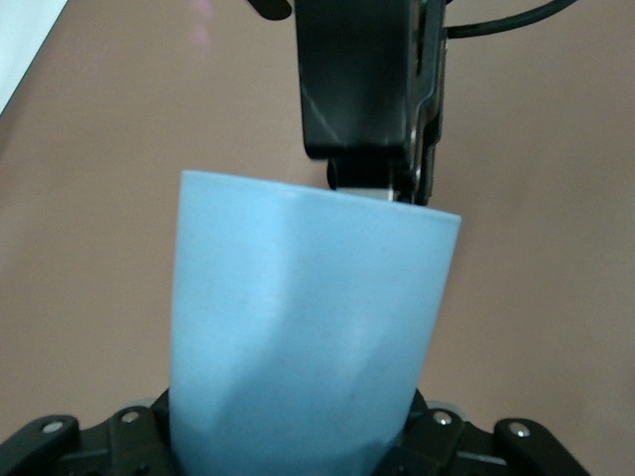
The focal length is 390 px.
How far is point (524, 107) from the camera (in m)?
0.52
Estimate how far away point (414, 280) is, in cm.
8.5
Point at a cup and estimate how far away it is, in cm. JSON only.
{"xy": [310, 288], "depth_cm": 7.7}
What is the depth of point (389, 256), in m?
0.08
